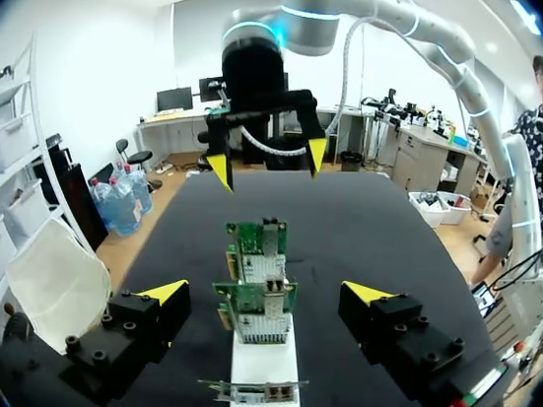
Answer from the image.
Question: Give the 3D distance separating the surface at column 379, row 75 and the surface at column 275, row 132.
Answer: 177 cm

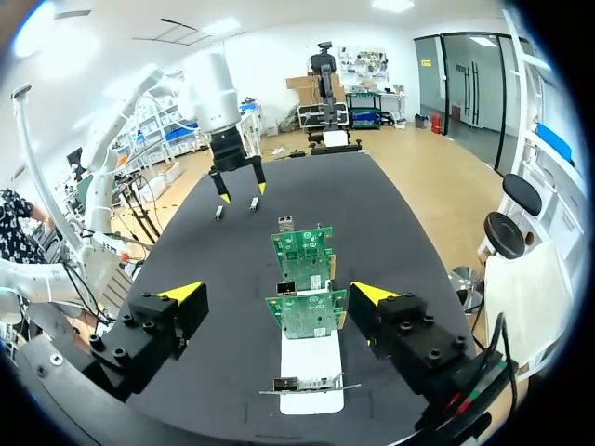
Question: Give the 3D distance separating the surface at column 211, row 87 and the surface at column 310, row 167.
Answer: 41 cm

